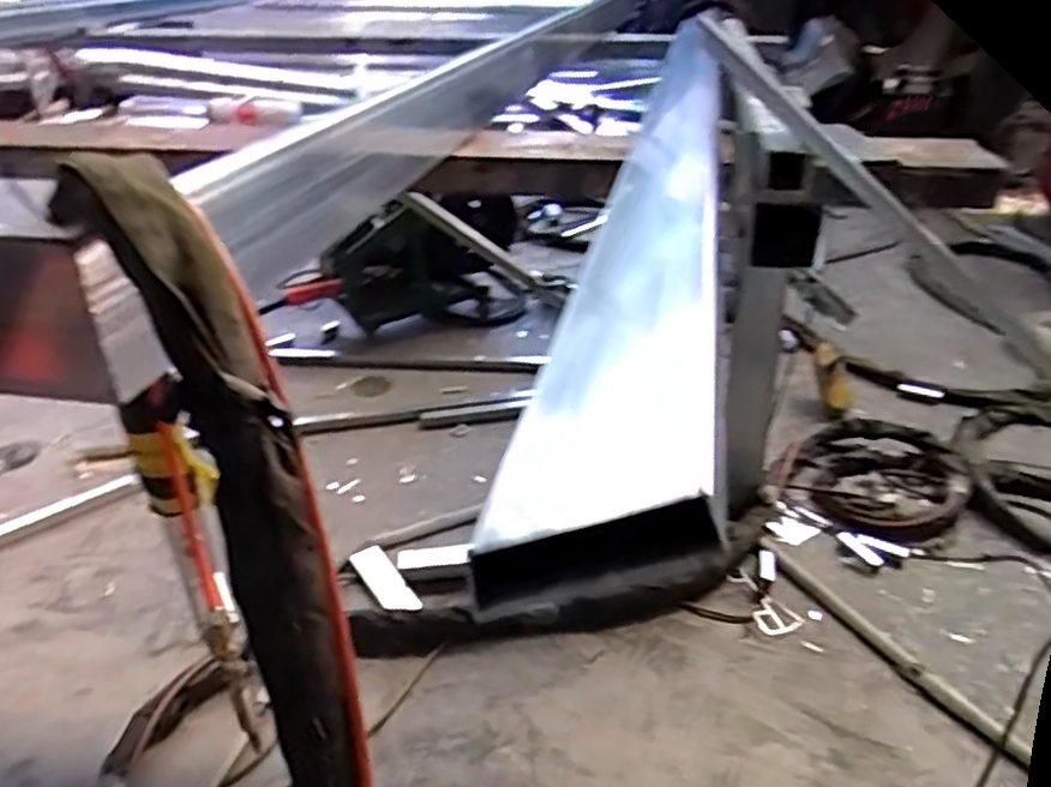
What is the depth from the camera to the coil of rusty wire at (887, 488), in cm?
158.1
